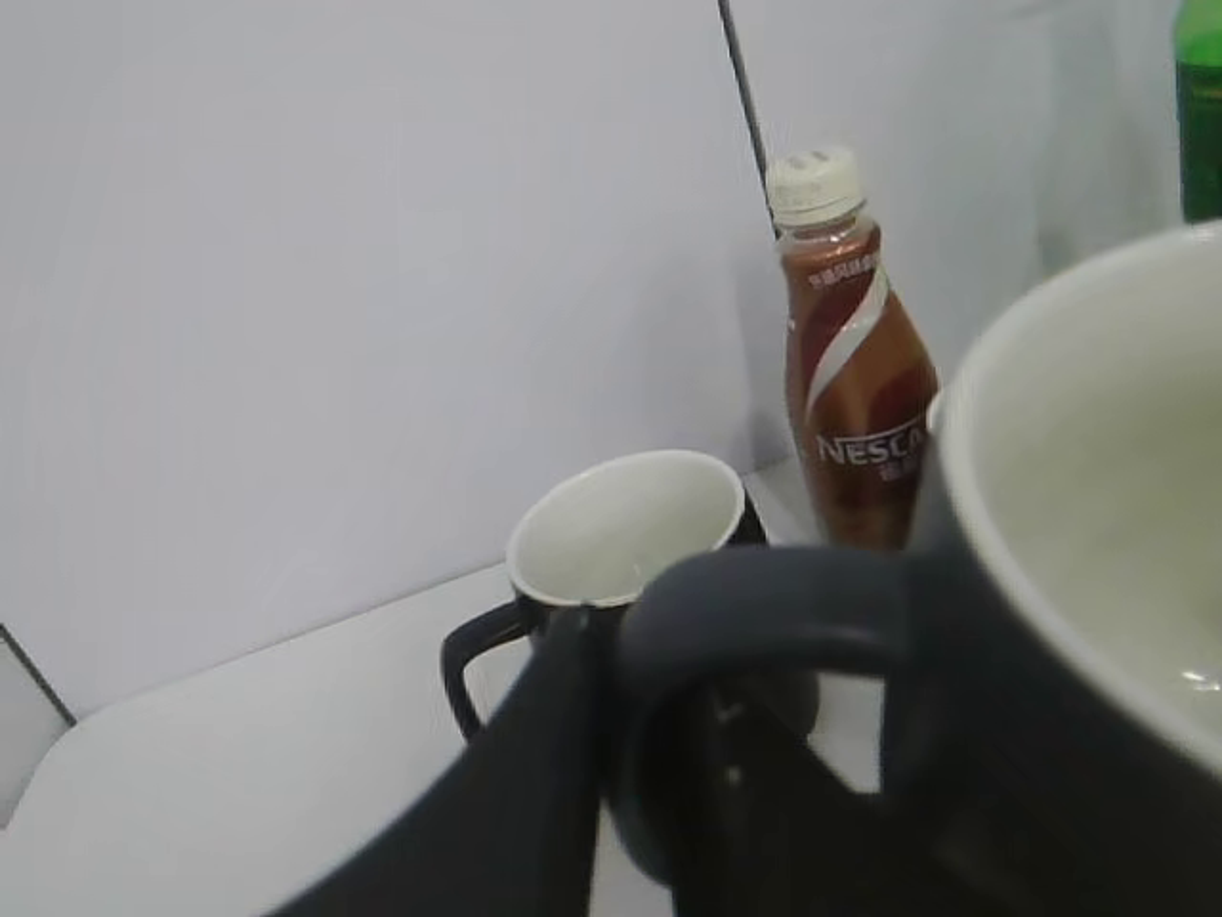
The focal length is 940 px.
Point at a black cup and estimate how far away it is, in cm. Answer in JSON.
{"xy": [638, 514], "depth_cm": 33.4}
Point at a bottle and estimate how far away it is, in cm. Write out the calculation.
Location: (860, 371)
Edges: (786, 356), (921, 343)
Apparent size = √((921 − 786)² + (356 − 343)²) = 136 px
Real size ≈ 4.8 cm
Depth = focal length × real size / apparent size = 940 × 4.8 / 136 = 33.2 cm
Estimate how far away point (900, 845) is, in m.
0.070
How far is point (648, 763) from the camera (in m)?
0.095
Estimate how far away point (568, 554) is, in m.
0.325
